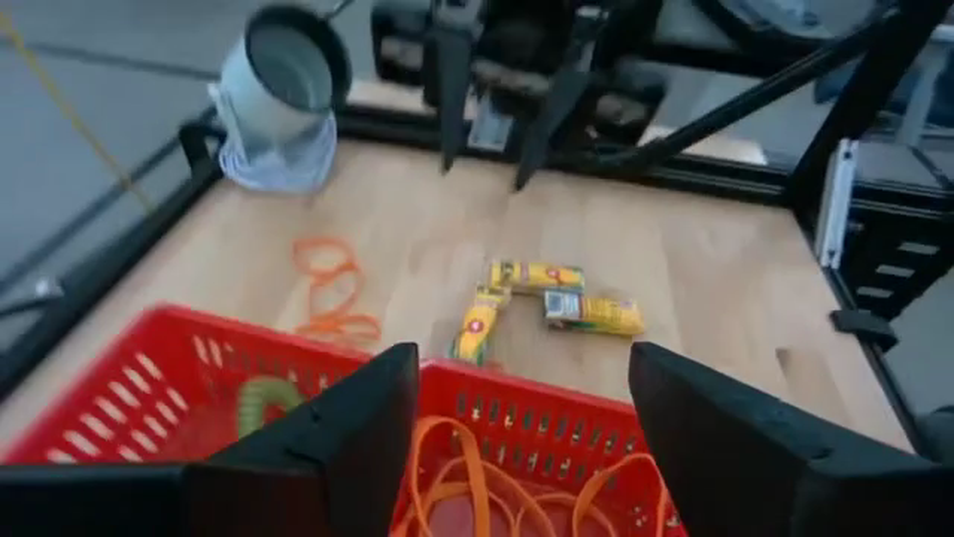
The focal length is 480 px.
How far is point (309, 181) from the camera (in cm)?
57.5
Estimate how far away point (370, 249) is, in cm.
51.3
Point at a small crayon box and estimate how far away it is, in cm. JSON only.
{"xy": [574, 312], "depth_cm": 44.8}
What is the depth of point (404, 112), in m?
0.686
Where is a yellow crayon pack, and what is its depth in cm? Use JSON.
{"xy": [522, 276], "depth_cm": 47.5}
